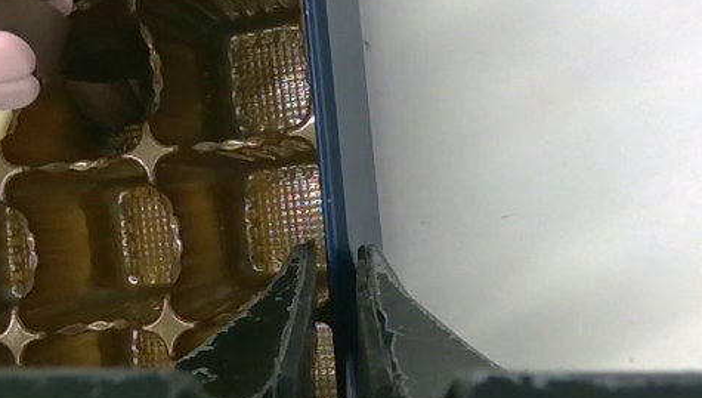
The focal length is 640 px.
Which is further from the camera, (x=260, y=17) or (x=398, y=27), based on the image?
(x=398, y=27)

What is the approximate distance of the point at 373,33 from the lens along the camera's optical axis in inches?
9.49

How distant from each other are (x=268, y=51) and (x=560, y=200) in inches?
4.90

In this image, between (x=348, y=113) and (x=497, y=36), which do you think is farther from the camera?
(x=497, y=36)

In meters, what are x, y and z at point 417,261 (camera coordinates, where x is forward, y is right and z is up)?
(0.242, 0.025, -0.023)

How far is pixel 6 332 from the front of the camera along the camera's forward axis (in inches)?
7.69

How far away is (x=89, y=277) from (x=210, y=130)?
0.060 metres

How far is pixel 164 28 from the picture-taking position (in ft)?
0.630

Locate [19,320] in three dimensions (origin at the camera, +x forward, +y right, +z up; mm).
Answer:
(192, -100, -37)

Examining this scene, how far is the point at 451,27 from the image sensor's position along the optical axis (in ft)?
0.799

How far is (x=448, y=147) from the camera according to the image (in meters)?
0.243

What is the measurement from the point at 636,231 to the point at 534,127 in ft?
0.184

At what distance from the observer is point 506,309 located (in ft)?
0.799

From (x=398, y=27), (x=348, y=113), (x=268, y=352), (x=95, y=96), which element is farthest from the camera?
(x=398, y=27)

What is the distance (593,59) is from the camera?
24.6 cm

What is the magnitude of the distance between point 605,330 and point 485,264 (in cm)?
5.3

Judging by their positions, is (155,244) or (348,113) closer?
(348,113)

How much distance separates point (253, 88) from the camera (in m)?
0.204

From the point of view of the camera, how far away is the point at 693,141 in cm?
24.8

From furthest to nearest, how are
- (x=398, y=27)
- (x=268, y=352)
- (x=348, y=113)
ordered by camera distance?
(x=398, y=27) → (x=348, y=113) → (x=268, y=352)

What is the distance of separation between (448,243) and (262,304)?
14.7 cm

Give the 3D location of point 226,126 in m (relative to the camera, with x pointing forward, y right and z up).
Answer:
(0.203, -0.040, 0.023)

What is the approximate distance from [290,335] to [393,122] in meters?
0.160
